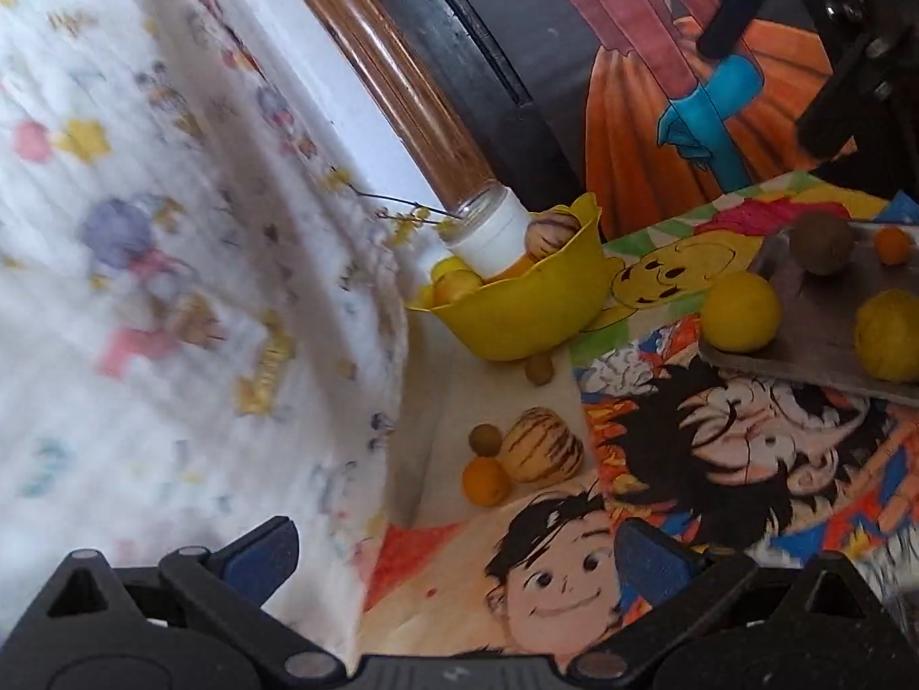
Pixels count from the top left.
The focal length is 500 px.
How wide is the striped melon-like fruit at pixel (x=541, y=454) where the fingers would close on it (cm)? 5 centimeters.
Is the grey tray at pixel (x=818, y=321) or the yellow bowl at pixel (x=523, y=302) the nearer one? The grey tray.
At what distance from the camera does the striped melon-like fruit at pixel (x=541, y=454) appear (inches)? 12 inches.
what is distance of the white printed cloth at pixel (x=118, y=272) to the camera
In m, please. 0.16 meters.
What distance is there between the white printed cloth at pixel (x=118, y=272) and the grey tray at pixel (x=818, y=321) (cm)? 42 centimeters.
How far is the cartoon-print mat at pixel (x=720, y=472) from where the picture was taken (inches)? 10 inches.
